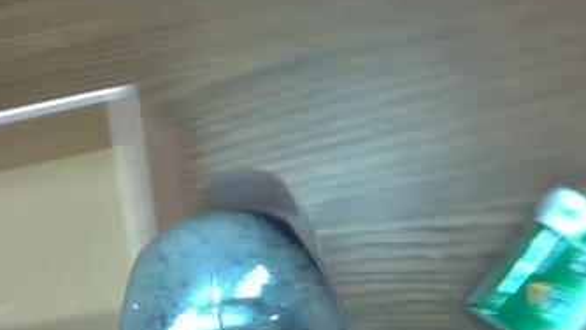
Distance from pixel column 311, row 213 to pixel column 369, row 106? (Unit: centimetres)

8.0 cm

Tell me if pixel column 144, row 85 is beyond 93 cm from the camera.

nope

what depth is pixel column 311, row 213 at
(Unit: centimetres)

37.3 cm

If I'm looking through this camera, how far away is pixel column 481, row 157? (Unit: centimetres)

36.9 cm

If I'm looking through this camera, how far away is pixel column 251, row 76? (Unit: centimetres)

39.4 cm

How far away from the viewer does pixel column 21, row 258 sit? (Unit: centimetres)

38.6 cm

